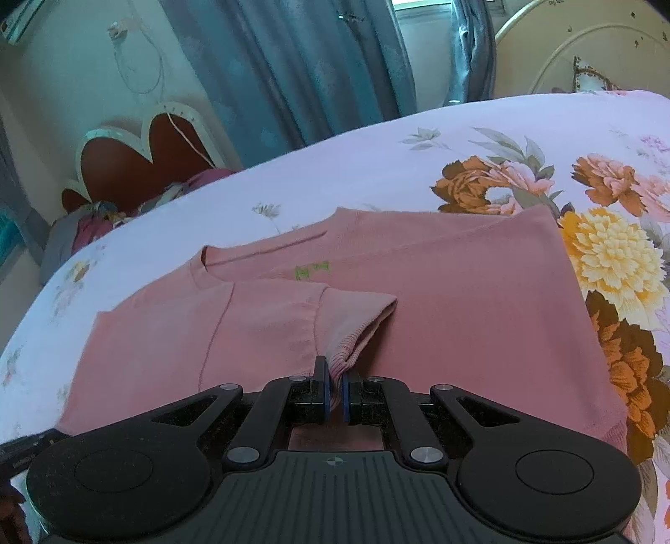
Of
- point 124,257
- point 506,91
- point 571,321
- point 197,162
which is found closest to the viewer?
point 571,321

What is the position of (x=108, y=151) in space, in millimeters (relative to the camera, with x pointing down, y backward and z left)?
(-791, -1290, 1295)

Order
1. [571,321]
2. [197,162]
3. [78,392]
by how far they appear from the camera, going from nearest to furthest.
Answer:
1. [571,321]
2. [78,392]
3. [197,162]

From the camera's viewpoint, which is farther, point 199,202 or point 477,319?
point 199,202

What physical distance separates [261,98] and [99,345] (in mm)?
1156

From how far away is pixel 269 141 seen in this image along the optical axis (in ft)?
4.038

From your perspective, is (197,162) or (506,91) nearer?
(506,91)

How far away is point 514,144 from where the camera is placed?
0.997 ft

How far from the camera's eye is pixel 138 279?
0.399 meters

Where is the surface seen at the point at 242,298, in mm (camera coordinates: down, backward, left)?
(7, -266, 82)

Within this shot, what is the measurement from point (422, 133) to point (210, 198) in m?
0.359

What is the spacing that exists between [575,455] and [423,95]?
1360 mm

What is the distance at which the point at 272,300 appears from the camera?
9.55 inches

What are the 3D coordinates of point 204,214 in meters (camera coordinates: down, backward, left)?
(-0.121, -0.454, 0.208)

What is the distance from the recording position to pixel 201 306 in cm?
28.1

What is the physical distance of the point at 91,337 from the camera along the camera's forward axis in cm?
33.3

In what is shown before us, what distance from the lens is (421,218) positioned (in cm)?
26.9

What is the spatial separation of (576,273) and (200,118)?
1.533 m

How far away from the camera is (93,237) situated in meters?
1.295

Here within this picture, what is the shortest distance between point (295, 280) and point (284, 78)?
45.20 inches

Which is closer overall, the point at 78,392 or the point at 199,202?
the point at 78,392

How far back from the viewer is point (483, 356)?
0.555 feet

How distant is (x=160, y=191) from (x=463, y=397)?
1.813 metres
